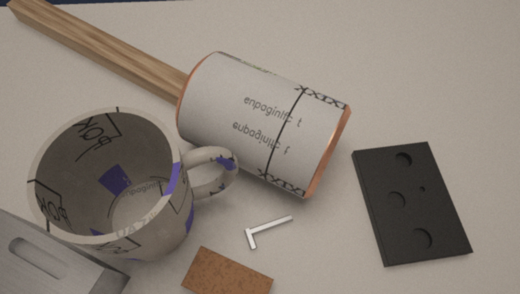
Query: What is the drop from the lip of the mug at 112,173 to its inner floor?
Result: 8.9 cm
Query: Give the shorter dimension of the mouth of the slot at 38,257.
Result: 0.9 cm
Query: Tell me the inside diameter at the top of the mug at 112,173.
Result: 6.9 cm
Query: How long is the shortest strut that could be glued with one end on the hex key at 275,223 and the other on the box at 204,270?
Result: 1.3 cm
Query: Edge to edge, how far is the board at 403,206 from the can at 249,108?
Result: 1.6 cm
